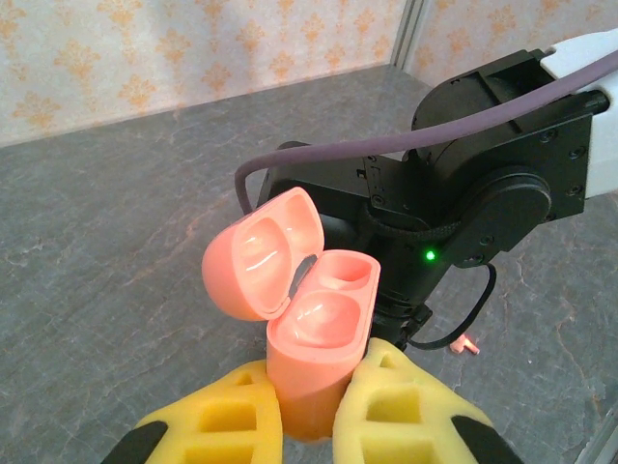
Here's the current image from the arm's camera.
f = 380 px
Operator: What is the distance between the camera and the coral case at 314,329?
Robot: It's about 8.5 cm away.
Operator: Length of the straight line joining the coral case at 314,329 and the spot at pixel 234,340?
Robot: ~31.0 cm
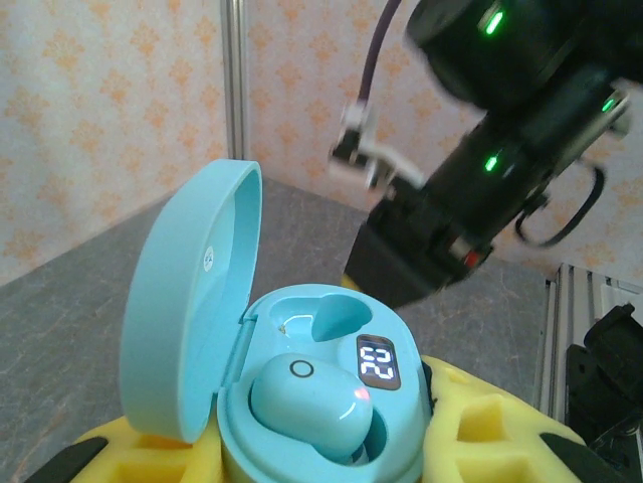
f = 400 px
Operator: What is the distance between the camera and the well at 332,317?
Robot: It's about 10.1 cm away.
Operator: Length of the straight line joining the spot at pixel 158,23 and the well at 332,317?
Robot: ~73.1 cm
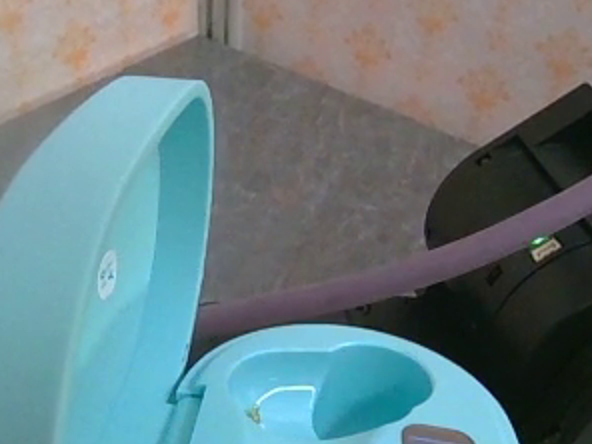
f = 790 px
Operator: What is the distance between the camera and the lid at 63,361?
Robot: It's about 4.8 cm away.
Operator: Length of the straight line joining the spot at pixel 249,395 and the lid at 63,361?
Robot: ~4.8 cm
